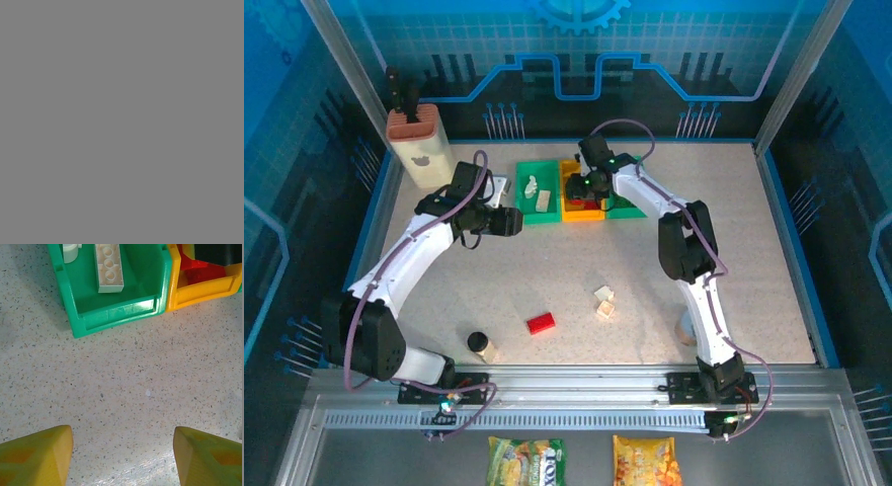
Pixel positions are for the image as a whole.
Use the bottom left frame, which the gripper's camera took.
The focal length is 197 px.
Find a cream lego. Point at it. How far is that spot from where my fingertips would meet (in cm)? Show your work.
Where the fingertips would meet: pixel (122, 436), depth: about 9.3 cm
Cream lego: pixel (109, 269), depth: about 24.8 cm
Forward = object depth - fingertip depth = 24.8 - 9.3 = 15.5 cm
Right of the fingertips: about -1.5 cm
Down from the fingertips: about -15.5 cm
Distance = sqrt(forward^2 + right^2 + down^2) = sqrt(15.5^2 + (-1.5)^2 + (-15.5)^2) = 22.0 cm
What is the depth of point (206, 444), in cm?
7.0
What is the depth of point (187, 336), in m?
0.292
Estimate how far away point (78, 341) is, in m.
0.256
